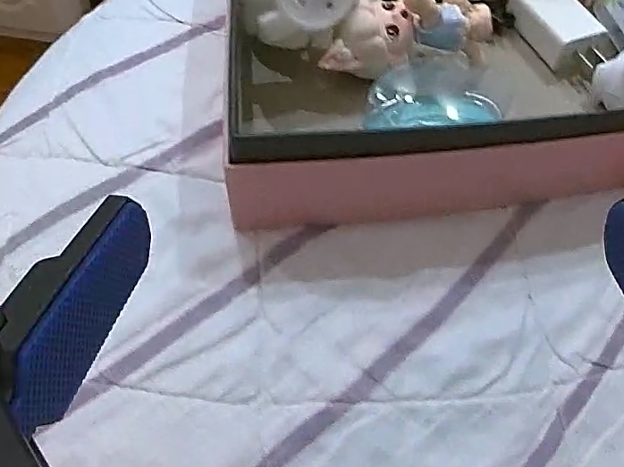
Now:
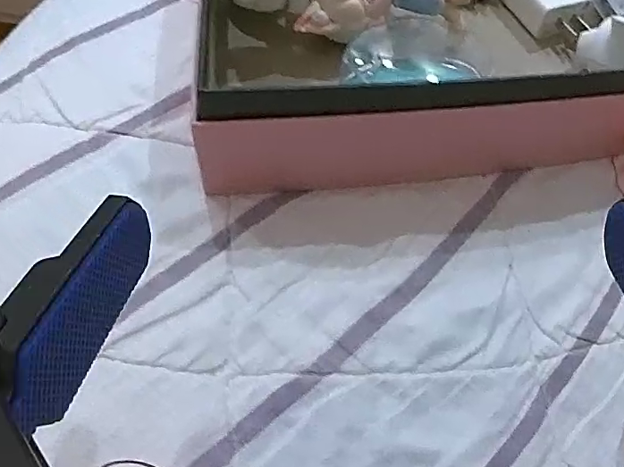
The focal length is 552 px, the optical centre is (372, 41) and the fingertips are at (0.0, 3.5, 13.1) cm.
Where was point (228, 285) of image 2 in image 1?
[259, 318]
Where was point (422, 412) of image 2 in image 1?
[446, 437]
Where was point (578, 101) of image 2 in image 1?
[596, 137]
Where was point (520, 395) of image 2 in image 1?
[538, 419]
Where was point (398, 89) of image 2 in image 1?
[423, 132]
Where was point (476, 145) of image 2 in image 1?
[497, 180]
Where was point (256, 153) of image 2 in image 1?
[285, 191]
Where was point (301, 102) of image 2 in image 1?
[330, 145]
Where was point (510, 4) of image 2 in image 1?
[527, 37]
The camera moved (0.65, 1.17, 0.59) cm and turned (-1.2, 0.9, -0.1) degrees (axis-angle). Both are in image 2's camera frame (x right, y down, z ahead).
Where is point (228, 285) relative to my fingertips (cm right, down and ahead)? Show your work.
Same point in image 1: (259, 318)
Lens distortion: large, but it mostly cancels out here
Without the rotation = (259, 318) rotated by (1.2, -0.9, 0.1) degrees = (251, 304)
Parallax in x = 251 - 228 = 23 px
Pixels from centre = 251 - 372 = -121 px
Depth = (focal length * move right - pixels from centre * move ahead) / parallax = (552 * 0.65 - (-121) * 0.59) / 23 = (358.8 - (-71.39)) / 23 = 430.19 / 23 = 18.7 cm
Right of the camera ~ -5.4 cm
Down from the camera ~ 9.1 cm
From the fingertips = (right, down, depth) - fingertips = (-5.4, 9.1, 18.7) - (0.0, 3.5, 13.1) = (-5.4, 5.6, 5.6) cm
Between the fingers? no
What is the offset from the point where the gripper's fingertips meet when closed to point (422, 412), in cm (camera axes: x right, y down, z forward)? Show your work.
Same point in image 1: (446, 437)
Lens distortion: too large to triangulate
Depth ~ 15.2 cm
Right of the camera ~ 1.6 cm
Down from the camera ~ 12.3 cm
From the fingertips = (right, down, depth) - fingertips = (1.6, 12.3, 15.2) - (0.0, 3.5, 13.1) = (1.6, 8.8, 2.1) cm
Between the fingers? no
